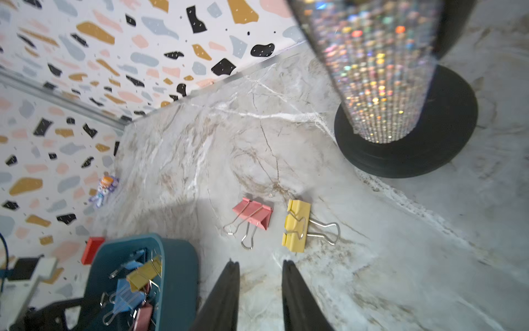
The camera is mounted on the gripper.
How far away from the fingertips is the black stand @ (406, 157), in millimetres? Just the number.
156
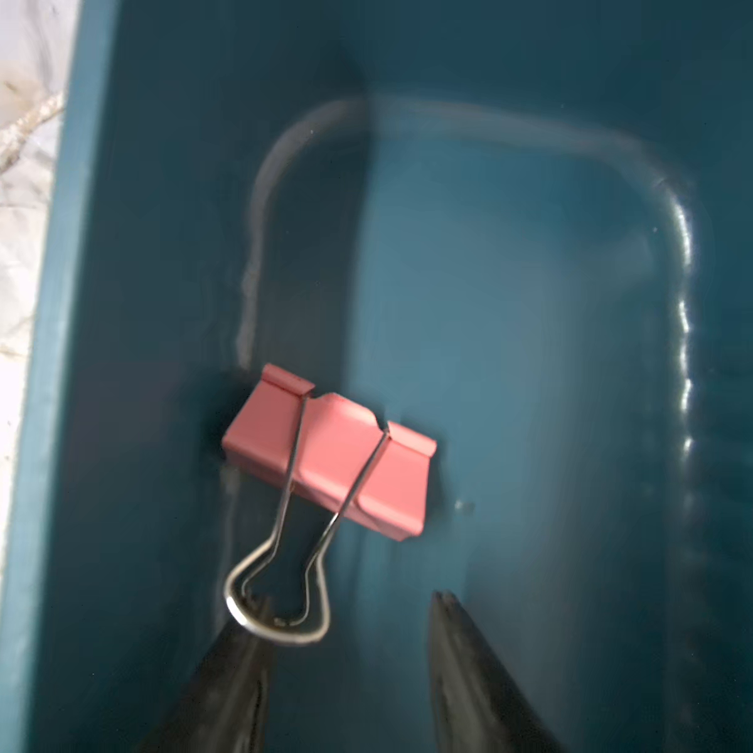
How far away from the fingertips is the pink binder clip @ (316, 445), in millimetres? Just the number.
36
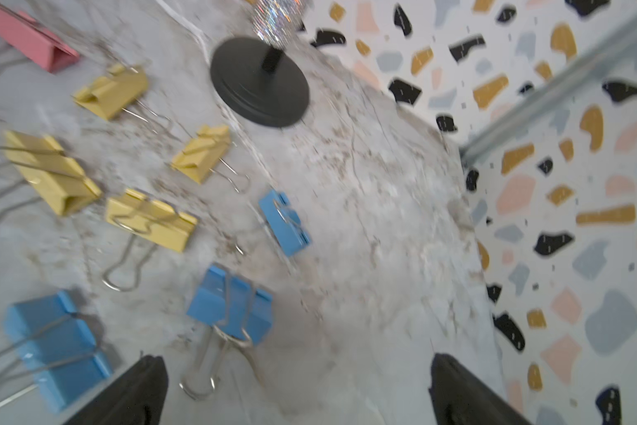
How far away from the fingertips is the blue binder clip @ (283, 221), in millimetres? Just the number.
136
